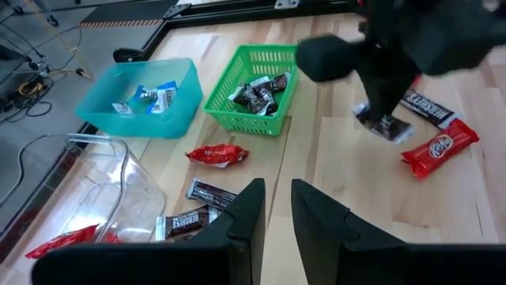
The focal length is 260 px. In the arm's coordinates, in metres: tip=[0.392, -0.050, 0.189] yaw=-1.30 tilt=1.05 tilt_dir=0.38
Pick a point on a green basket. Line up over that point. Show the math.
Green basket: pixel (258, 60)
Where the gripper would land: (303, 283)
Gap right in the picture ≈ -0.033 m
Gap up in the picture ≈ 0.332 m
Picture right, in the arm's axes = (cos(yaw), sin(yaw)) = (cos(-1.30), sin(-1.30)) = (0.267, -0.964)
Picture up, in the arm's axes = (-sin(yaw), cos(yaw)) = (0.964, 0.267)
Move = gap right · picture right + gap up · picture up = -0.033 · (0.267, -0.964) + 0.332 · (0.964, 0.267) = (0.311, 0.120) m
New position = tip + move = (0.392, -0.050) + (0.311, 0.120) = (0.703, 0.070) m
Length of the move = √(0.311² + 0.120²) = 0.333 m
Lined up before moving (within 0.02 m)? 0.333 ≥ 0.02, so no
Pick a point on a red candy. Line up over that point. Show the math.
Red candy: pixel (428, 157)
Where the gripper would land: (303, 283)
Gap right in the picture ≈ 0.156 m
Gap up in the picture ≈ 0.118 m
Picture right, in the arm's axes = (cos(yaw), sin(yaw)) = (cos(-1.30), sin(-1.30)) = (0.267, -0.964)
Picture up, in the arm's axes = (-sin(yaw), cos(yaw)) = (0.964, 0.267)
Move = gap right · picture right + gap up · picture up = 0.156 · (0.267, -0.964) + 0.118 · (0.964, 0.267) = (0.155, -0.119) m
New position = tip + move = (0.392, -0.050) + (0.155, -0.119) = (0.547, -0.169) m
Length of the move = √(0.155² + (-0.119)²) = 0.195 m
Lined up before moving (within 0.02 m)? 0.195 ≥ 0.02, so no
